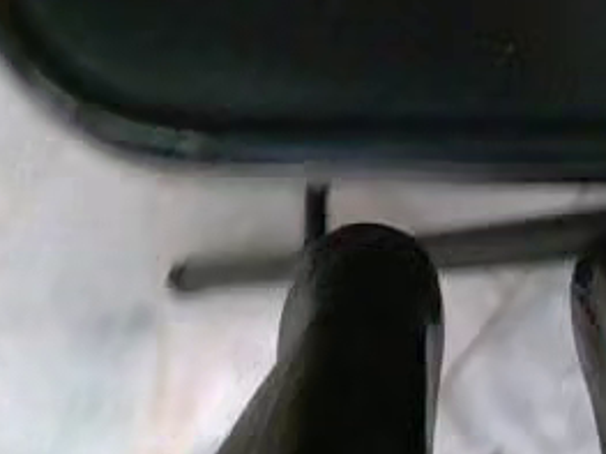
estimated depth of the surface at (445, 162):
26.2cm
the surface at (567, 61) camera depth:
26.5cm
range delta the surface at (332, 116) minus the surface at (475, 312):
-40.5cm
